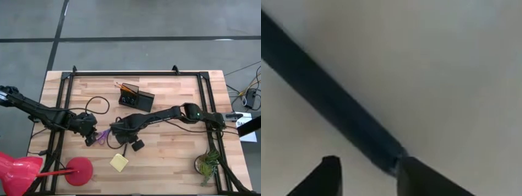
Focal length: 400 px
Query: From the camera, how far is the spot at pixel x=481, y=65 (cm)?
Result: 12.4 centimetres
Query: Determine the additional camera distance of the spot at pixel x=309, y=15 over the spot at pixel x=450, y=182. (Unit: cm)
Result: 2.4 centimetres
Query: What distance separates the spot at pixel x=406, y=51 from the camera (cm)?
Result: 12.0 centimetres
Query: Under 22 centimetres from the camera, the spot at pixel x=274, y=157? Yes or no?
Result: yes
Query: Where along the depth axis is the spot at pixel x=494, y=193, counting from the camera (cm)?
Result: 13.1 centimetres
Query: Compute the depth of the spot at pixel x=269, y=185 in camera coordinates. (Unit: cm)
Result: 12.0 centimetres
